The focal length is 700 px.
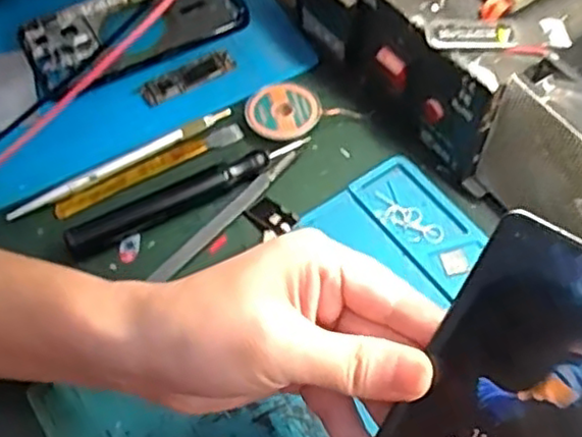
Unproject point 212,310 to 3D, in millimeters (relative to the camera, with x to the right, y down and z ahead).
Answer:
(-29, 35, 259)

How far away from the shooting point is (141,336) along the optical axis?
265 millimetres

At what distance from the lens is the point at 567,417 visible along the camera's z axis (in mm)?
229

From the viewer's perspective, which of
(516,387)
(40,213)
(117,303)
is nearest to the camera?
(516,387)

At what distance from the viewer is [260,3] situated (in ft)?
1.659

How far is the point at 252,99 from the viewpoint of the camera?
444 mm

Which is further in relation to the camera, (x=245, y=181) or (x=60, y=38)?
(x=60, y=38)

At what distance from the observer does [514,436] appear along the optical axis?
23.6cm

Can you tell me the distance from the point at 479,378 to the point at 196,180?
220mm

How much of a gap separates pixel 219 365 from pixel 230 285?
1.23 inches

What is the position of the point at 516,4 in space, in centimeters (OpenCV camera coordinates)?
(11.1, -10.5, 35.2)

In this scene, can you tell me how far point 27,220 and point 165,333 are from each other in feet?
0.622

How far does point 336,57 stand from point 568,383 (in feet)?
0.858

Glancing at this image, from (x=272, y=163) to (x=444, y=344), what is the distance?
194 mm

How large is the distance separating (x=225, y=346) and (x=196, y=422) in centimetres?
10.7

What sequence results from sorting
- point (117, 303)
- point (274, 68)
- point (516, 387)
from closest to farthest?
1. point (516, 387)
2. point (117, 303)
3. point (274, 68)

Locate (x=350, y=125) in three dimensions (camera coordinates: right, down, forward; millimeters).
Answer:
(37, -58, 442)

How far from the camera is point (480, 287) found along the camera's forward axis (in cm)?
24.8

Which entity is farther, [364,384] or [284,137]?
[284,137]

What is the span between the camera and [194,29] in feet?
1.589

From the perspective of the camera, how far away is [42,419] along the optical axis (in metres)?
0.345

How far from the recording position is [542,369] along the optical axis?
0.767 ft

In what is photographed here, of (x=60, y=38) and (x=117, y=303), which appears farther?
(x=60, y=38)
